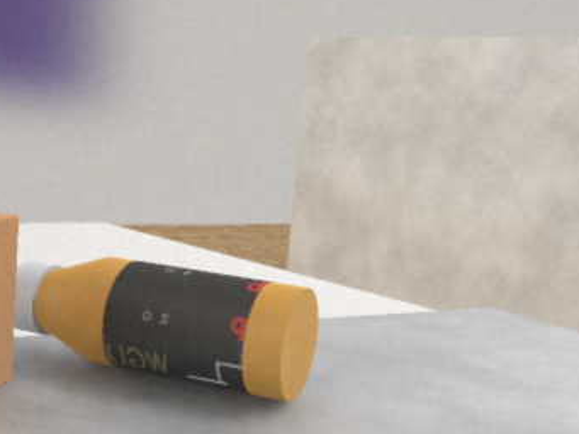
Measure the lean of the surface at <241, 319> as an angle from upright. 29 deg.
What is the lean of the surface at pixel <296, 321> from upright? 2 deg.
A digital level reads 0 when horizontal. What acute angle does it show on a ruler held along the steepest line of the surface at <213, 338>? 84 deg.
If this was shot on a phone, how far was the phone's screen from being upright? 6 deg.
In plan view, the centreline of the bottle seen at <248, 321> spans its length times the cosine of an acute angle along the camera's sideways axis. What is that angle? 19 deg.
